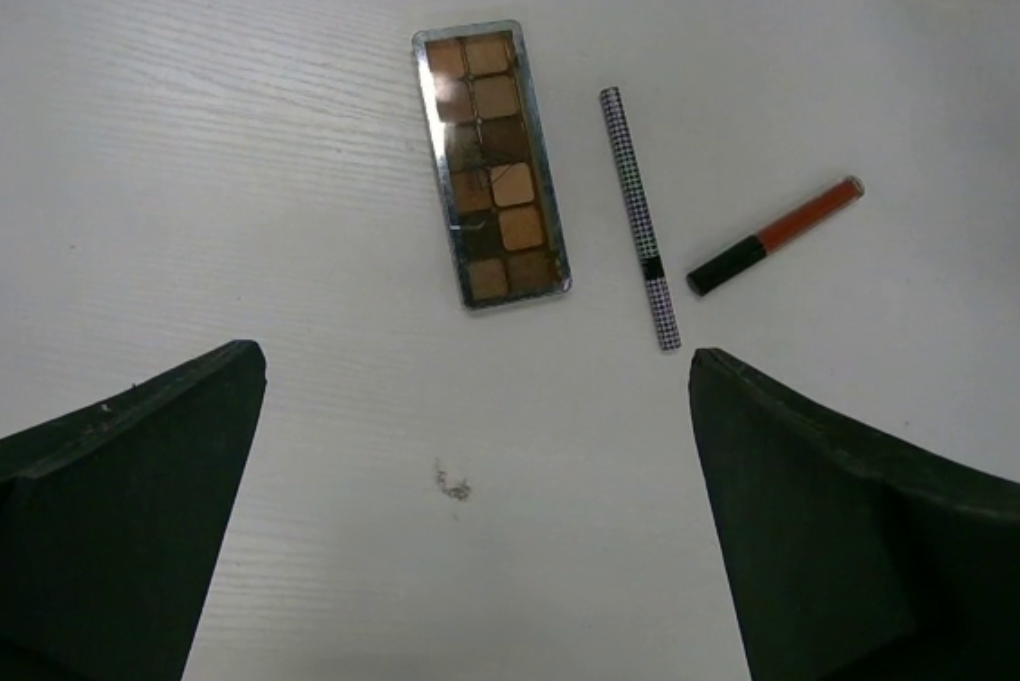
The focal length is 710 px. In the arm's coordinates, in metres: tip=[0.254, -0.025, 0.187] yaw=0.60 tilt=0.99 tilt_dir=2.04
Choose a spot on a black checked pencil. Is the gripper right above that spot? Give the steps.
Black checked pencil: at (611, 96)
Going straight down, the gripper lands at: (411, 351)
Offset right in the picture ≈ 0.092 m
Offset up in the picture ≈ 0.121 m
Picture right, in the arm's axes = (cos(yaw), sin(yaw)) = (cos(0.60), sin(0.60)) = (0.825, 0.565)
Picture up, in the arm's axes = (-sin(yaw), cos(yaw)) = (-0.565, 0.825)
Move = offset right * picture right + offset up * picture up = 0.092 * (0.825, 0.565) + 0.121 * (-0.565, 0.825) = (0.008, 0.152) m
Goal = tip + move = (0.254, -0.025) + (0.008, 0.152) = (0.262, 0.127) m
Distance to move = sqrt(0.008^2 + 0.152^2) = 0.152 m
Lined up (within 0.02 m)? 0.152 >= 0.02, so no
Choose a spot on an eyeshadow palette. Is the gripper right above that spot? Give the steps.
Eyeshadow palette: at (508, 244)
Going straight down, the gripper lands at: (411, 351)
Offset right in the picture ≈ 0.043 m
Offset up in the picture ≈ 0.049 m
Picture right, in the arm's axes = (cos(yaw), sin(yaw)) = (cos(0.60), sin(0.60)) = (0.825, 0.565)
Picture up, in the arm's axes = (-sin(yaw), cos(yaw)) = (-0.565, 0.825)
Move = offset right * picture right + offset up * picture up = 0.043 * (0.825, 0.565) + 0.049 * (-0.565, 0.825) = (0.008, 0.065) m
Goal = tip + move = (0.254, -0.025) + (0.008, 0.065) = (0.262, 0.040) m
Distance to move = sqrt(0.008^2 + 0.065^2) = 0.065 m
Lined up (within 0.02 m)? 0.065 >= 0.02, so no
